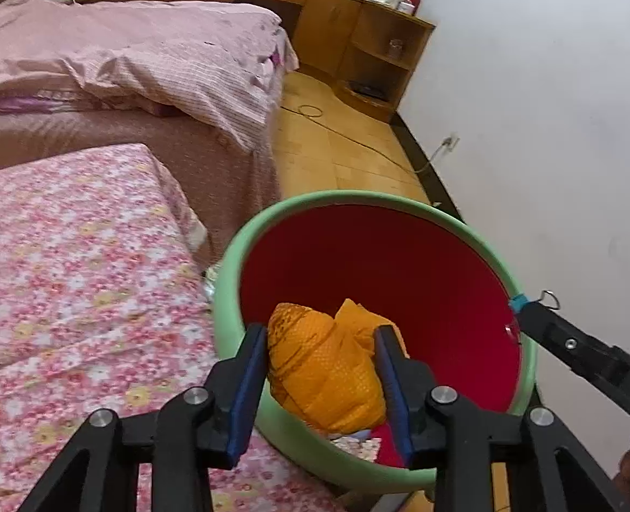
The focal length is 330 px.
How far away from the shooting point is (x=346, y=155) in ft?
5.471

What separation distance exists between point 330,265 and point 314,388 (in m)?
0.234

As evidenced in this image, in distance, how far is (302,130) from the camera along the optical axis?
5.667ft

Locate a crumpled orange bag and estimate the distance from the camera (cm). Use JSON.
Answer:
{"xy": [326, 371], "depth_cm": 9.2}

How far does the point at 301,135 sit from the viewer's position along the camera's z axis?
1.689 meters

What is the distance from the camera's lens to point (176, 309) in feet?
0.609

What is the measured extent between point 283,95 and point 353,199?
2050mm

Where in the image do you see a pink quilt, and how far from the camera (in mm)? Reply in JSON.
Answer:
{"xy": [89, 59], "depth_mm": 497}

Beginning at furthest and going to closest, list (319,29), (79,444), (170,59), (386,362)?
(319,29) → (170,59) → (386,362) → (79,444)

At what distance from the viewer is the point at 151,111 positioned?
1.757 ft

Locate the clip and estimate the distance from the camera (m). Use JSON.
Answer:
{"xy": [520, 304], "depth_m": 0.160}

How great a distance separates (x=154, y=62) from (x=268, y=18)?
120.4cm

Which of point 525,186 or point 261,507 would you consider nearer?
point 261,507

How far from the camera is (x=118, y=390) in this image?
0.142 m

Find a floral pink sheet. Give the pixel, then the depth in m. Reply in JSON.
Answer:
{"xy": [62, 323], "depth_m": 0.153}

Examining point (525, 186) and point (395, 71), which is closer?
point (525, 186)

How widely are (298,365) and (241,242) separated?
5.05 inches

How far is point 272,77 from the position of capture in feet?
2.781

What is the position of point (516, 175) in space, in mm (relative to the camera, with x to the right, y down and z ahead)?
(736, -291, 1027)

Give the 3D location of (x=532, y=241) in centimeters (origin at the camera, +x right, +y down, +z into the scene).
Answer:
(71.8, -4.3, 93.3)

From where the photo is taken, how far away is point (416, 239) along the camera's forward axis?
310mm
